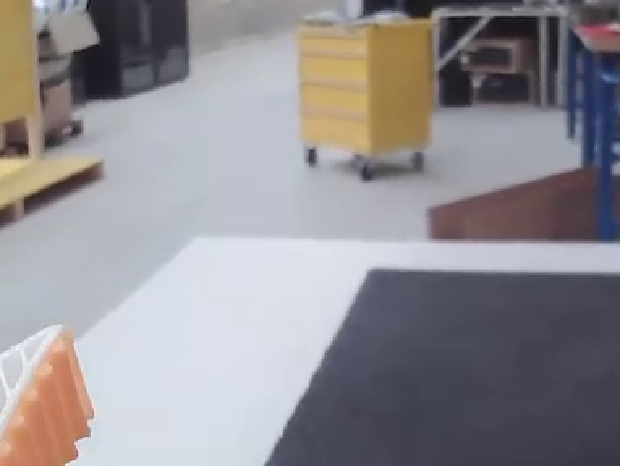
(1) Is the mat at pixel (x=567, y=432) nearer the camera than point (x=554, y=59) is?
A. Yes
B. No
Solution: A. Yes
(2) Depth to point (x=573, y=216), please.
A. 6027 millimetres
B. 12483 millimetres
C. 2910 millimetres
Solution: C. 2910 millimetres
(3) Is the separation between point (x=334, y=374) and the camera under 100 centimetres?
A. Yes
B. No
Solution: A. Yes
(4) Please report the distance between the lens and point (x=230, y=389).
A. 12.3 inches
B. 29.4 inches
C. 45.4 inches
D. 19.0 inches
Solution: B. 29.4 inches
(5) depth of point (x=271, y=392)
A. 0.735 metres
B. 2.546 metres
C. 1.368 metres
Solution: A. 0.735 metres
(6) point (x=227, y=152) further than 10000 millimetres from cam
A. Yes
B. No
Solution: B. No
